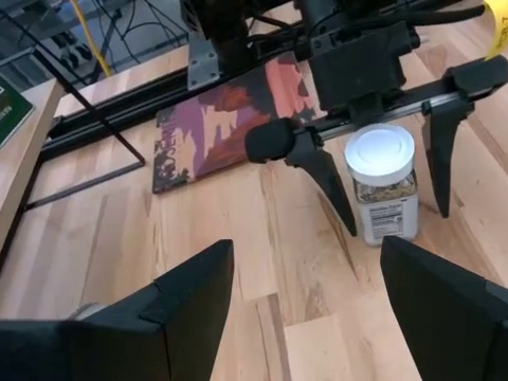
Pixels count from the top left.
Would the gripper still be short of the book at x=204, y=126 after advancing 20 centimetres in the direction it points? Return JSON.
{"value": true}
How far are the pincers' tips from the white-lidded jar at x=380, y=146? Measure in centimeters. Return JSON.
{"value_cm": 13.6}
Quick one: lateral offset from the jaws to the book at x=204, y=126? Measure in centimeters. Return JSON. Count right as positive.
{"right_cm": -11.3}
